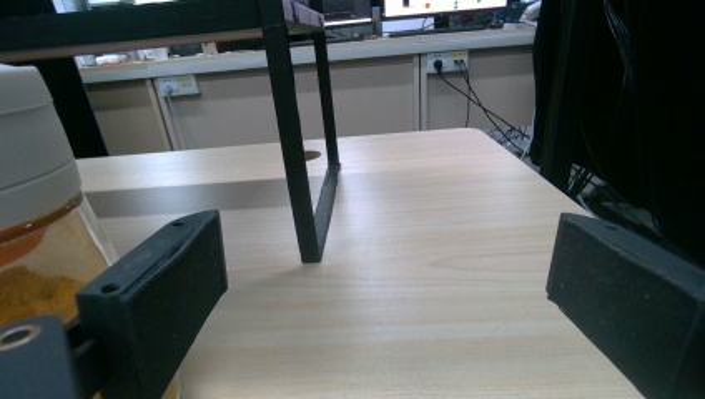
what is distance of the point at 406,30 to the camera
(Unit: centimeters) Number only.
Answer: 166.0
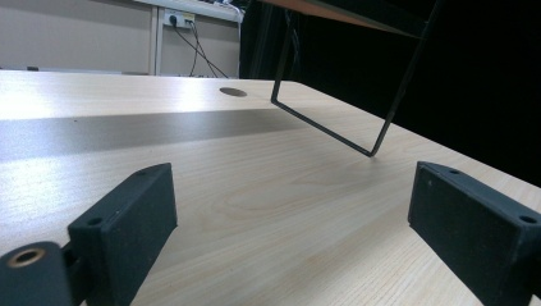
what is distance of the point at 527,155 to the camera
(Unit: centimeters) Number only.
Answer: 77.2
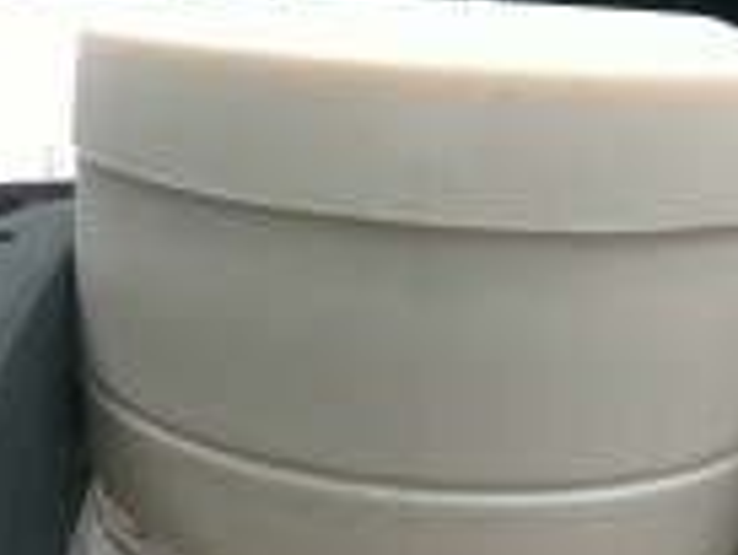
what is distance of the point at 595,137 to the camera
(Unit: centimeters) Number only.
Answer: 7.1
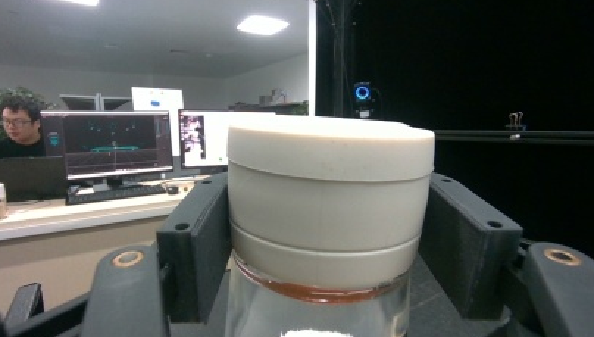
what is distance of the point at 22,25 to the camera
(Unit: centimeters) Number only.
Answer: 336.7
